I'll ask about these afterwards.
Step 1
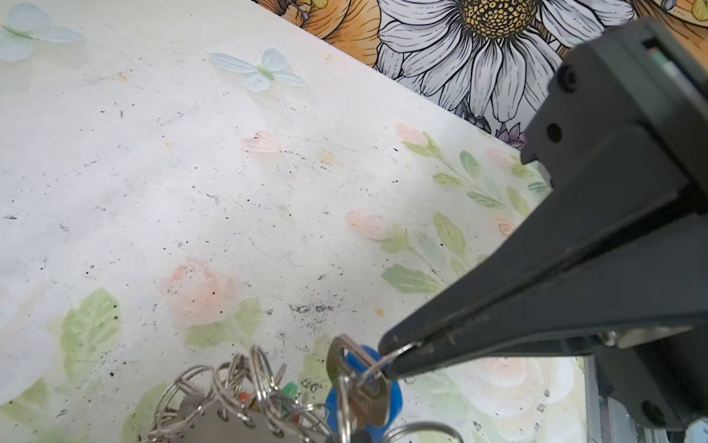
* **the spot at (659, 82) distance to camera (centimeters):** 11
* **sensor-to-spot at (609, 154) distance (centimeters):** 10
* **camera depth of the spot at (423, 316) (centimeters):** 10
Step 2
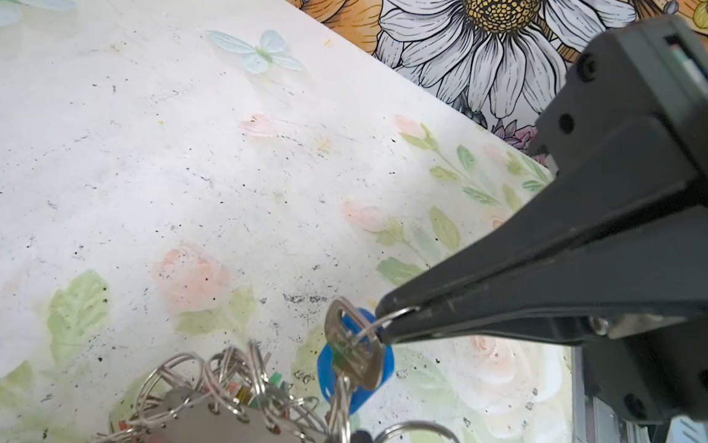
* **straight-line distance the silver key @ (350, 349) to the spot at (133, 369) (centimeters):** 16
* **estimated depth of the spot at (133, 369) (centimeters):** 22
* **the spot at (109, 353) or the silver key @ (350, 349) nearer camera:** silver key @ (350, 349)
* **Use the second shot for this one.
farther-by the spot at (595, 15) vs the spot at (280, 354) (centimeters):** 30
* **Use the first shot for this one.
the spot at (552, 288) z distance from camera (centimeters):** 10
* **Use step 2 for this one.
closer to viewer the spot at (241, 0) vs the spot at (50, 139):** spot at (50, 139)
